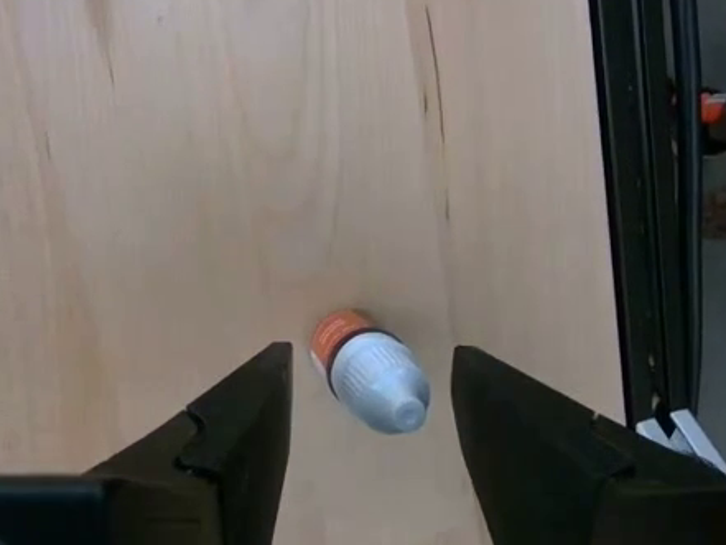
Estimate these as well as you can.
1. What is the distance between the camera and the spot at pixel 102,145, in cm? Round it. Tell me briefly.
The z-distance from the camera to the spot at pixel 102,145 is 12cm.
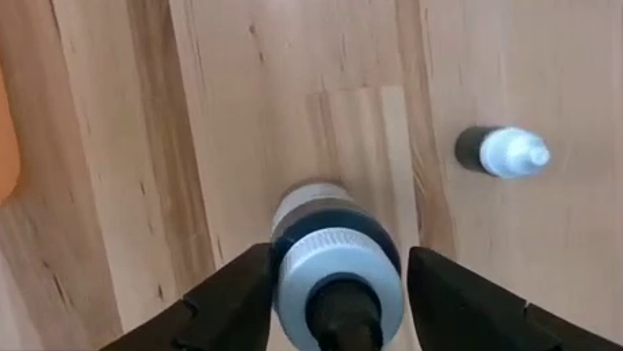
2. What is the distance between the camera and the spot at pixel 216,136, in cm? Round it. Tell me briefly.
The z-distance from the camera to the spot at pixel 216,136 is 19cm.
